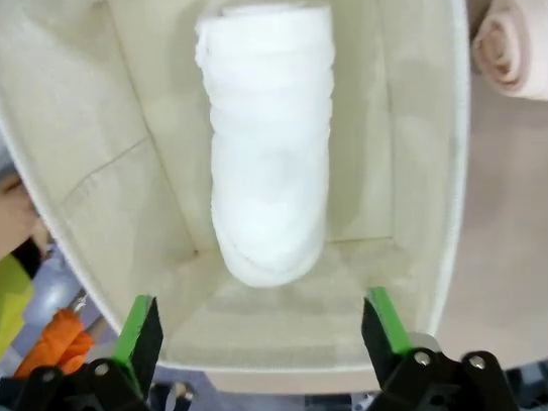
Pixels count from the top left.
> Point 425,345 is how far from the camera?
I'd estimate 10.3 centimeters.
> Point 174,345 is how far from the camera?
I'd estimate 26.8 centimeters.
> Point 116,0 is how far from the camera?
I'd estimate 23.1 centimeters.
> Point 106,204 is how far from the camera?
I'd estimate 23.4 centimeters.
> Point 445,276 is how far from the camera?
I'd estimate 17.8 centimeters.
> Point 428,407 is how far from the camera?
I'd estimate 8.9 centimeters.
